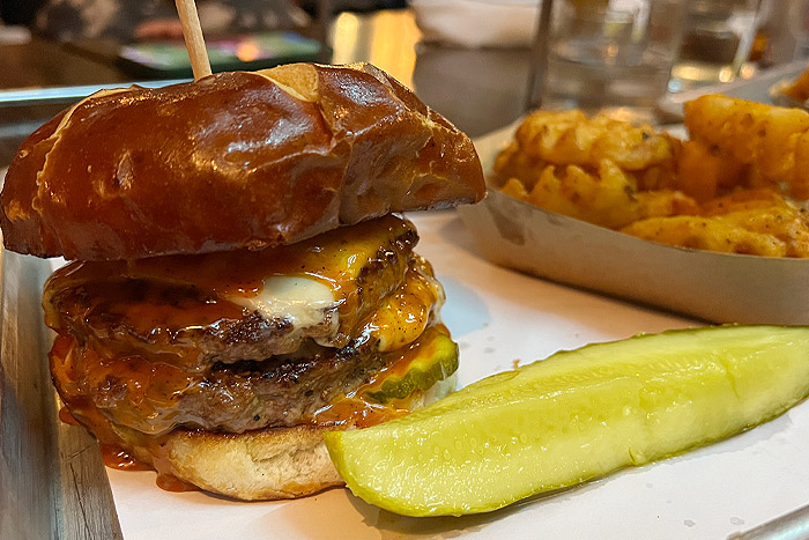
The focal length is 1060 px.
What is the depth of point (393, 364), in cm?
27.9
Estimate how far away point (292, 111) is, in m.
0.244
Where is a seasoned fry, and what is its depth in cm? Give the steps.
Pixel: (705, 235)
Edges: (621, 229), (785, 246)
Apparent span = √((785 − 621)² + (246 − 229)²) = 165 px
Physical span ≈ 5.2 cm
Depth = focal length × physical span / apparent span = 1060 × 5.2 / 165 = 33.4 cm
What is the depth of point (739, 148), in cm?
35.0
